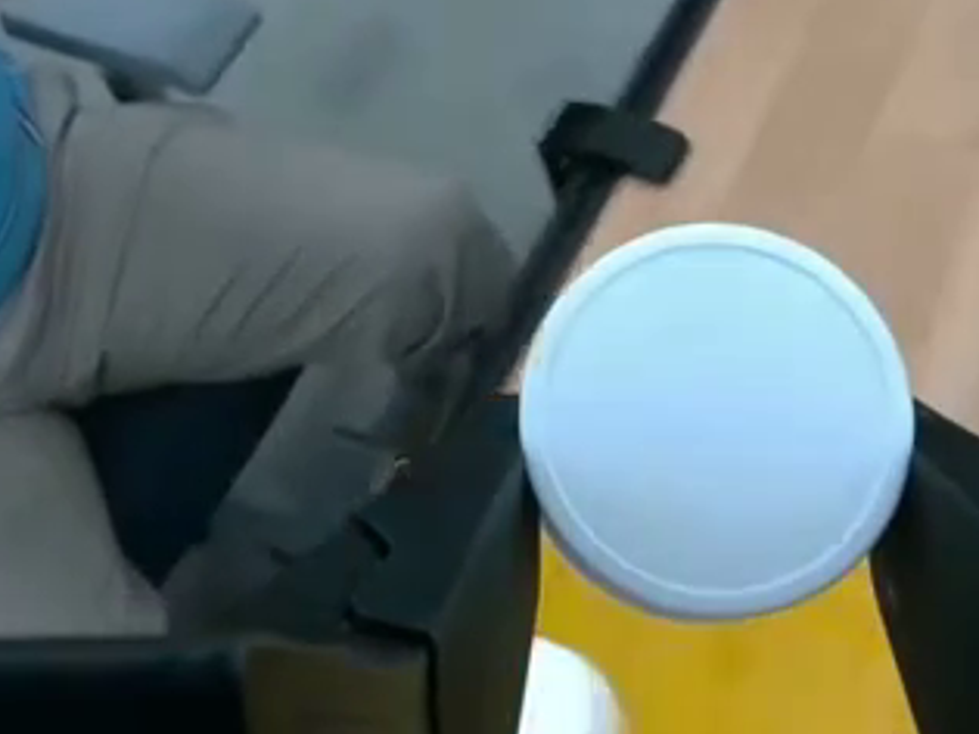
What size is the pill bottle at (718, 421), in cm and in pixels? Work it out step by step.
Actual size ~ 3.7 cm
Endpoints: (520, 421), (915, 421)
Size in pixels = 915 - 520 = 395 px
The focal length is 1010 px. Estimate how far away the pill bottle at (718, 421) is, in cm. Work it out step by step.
Depth = focal length * actual size / size in pixels = 1010 * 3.7 / 395 = 9.5 cm
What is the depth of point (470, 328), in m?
0.401
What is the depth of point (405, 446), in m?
0.342
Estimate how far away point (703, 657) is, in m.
0.334
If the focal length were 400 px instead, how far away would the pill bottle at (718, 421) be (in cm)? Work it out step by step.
Depth = focal length * actual size / size in pixels = 400 * 3.7 / 395 = 3.7 cm
